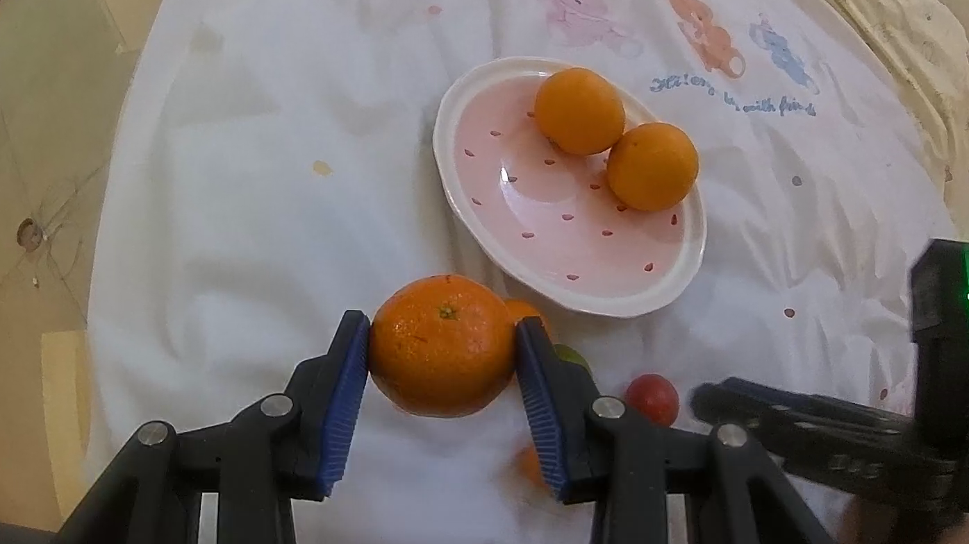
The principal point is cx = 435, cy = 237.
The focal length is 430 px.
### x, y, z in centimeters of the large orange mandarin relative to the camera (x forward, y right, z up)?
[10.3, 0.0, -3.2]

